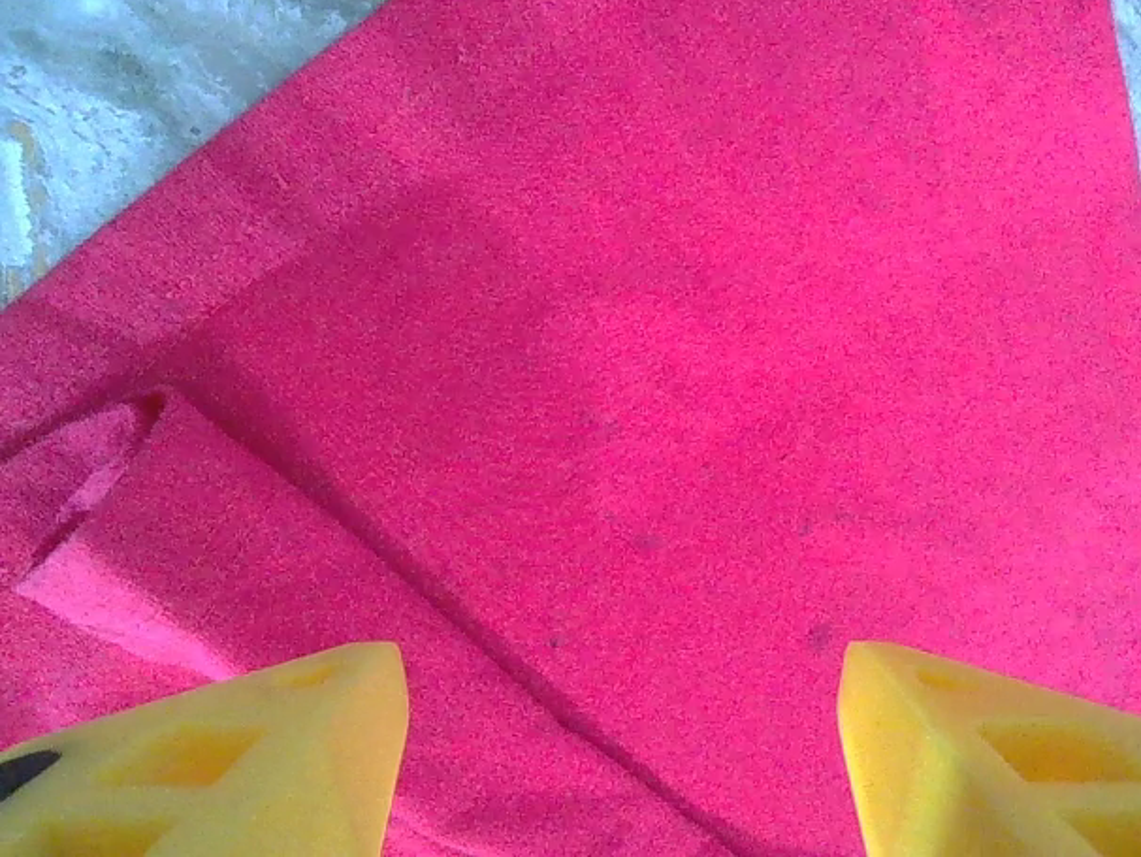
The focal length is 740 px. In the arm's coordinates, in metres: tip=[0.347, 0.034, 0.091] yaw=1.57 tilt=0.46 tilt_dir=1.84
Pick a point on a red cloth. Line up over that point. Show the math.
Red cloth: at (650, 330)
Spot straight below the gripper: (467, 469)
Offset right in the picture ~ 0.044 m
Offset up in the picture ~ 0.026 m
Picture right, in the arm's axes = (cos(yaw), sin(yaw)) = (cos(1.57), sin(1.57)) = (0.001, 1.000)
Picture up, in the arm's axes = (-sin(yaw), cos(yaw)) = (-1.000, 0.001)
Move = offset right * picture right + offset up * picture up = 0.044 * (0.001, 1.000) + 0.026 * (-1.000, 0.001) = (-0.026, 0.044) m
New position = tip + move = (0.347, 0.034) + (-0.026, 0.044) = (0.321, 0.078) m
Distance to move = sqrt((-0.026)**2 + 0.044**2) = 0.051 m
Lined up before the move (within 0.02 m)? 0.051 >= 0.02, so no
